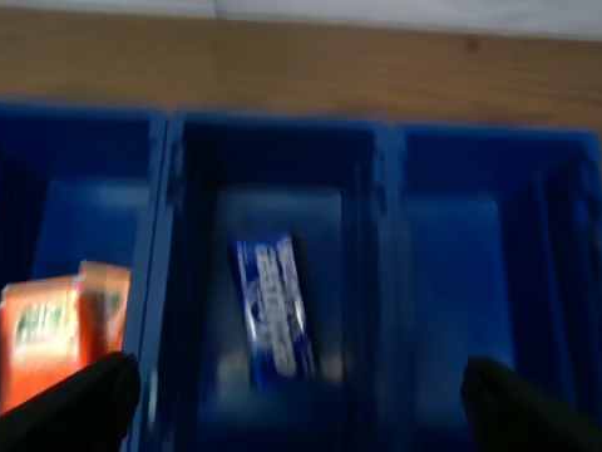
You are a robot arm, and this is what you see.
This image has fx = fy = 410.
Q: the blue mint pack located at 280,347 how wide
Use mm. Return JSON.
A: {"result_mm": 34}
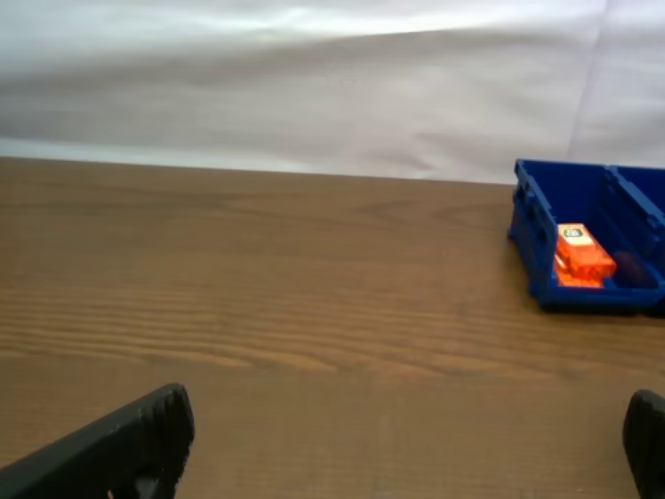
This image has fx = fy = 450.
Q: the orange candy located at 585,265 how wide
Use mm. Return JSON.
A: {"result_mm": 45}
